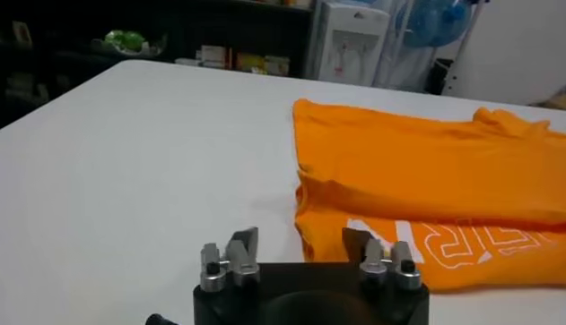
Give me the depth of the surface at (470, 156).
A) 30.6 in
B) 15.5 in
B)
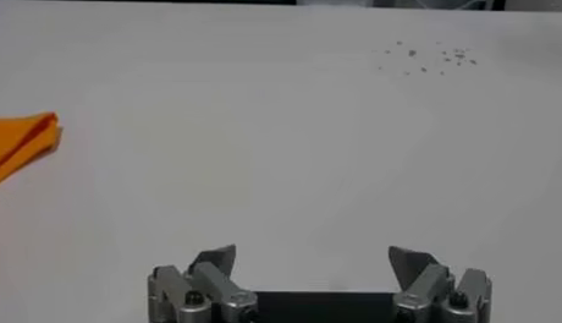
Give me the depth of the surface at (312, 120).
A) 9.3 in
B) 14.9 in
B)
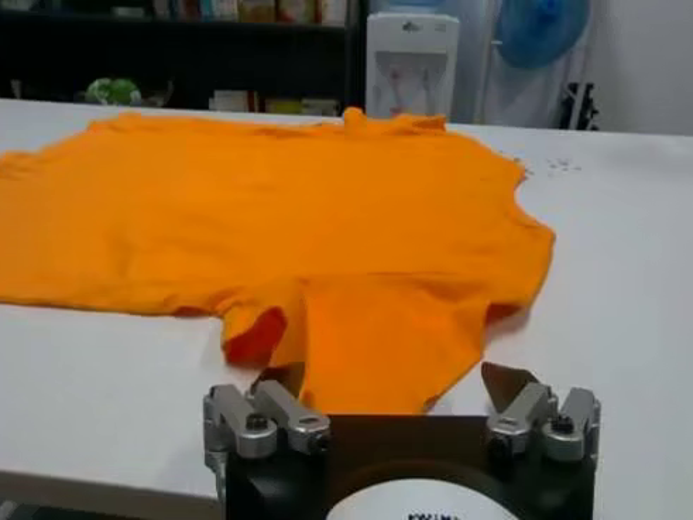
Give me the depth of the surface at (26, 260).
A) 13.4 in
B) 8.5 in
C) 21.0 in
A)
